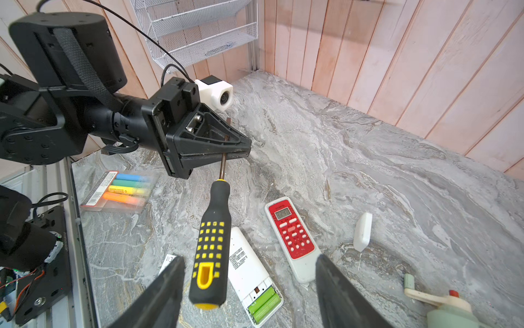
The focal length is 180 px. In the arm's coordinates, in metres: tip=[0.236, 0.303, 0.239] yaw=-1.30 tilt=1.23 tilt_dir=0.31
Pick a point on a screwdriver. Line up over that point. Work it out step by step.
Screwdriver: pixel (208, 288)
Where the gripper would land: (263, 316)
Offset right in the picture ≈ -0.023 m
Offset up in the picture ≈ -0.006 m (measured parallel to the ground, though from here the point appears above the landing spot)
Picture right, in the arm's axes = (cos(yaw), sin(yaw)) = (cos(-1.30), sin(-1.30)) = (0.267, -0.964)
Picture up, in the arm's axes = (-sin(yaw), cos(yaw)) = (0.964, 0.267)
Move = offset right × picture right + offset up × picture up = -0.023 × (0.267, -0.964) + (-0.006) × (0.964, 0.267) = (-0.012, 0.021) m
Goal = tip + move = (0.236, 0.303) + (-0.012, 0.021) = (0.224, 0.324) m
Length of the move = √((-0.012)² + 0.021²) = 0.024 m
Lined up before the move (within 0.02 m)? 0.024 ≥ 0.02, so no
